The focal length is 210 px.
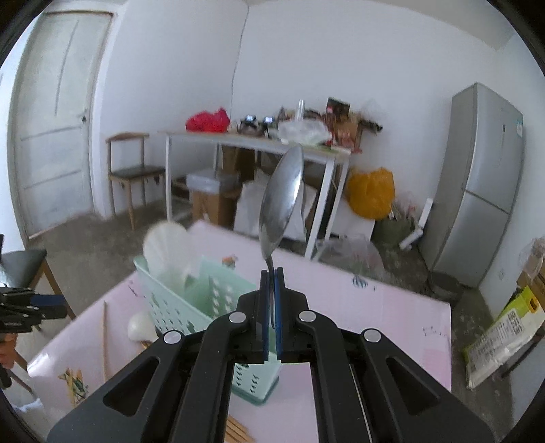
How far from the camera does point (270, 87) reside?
198.7 centimetres

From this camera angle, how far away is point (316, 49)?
1.598 metres

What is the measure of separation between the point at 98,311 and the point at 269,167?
1.923 m

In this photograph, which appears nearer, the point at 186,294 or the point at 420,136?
the point at 186,294

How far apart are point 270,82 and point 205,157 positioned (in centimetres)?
114.9

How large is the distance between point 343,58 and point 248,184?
168.9cm

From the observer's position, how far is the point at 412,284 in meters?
1.161

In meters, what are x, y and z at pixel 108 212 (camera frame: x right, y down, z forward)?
(-1.384, -0.114, 1.419)

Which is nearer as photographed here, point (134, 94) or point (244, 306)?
point (244, 306)

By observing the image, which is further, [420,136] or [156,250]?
[420,136]

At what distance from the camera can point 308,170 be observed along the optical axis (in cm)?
182.1

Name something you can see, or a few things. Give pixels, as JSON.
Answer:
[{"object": "metal spoon", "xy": [281, 201]}]

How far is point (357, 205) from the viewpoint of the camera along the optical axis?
1.502 metres

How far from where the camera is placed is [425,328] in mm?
299

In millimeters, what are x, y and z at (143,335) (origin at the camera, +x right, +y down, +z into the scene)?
(-177, 154, 227)

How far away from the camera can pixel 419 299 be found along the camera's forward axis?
38.0 cm

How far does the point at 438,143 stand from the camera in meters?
1.380

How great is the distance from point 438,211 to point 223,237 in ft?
5.997
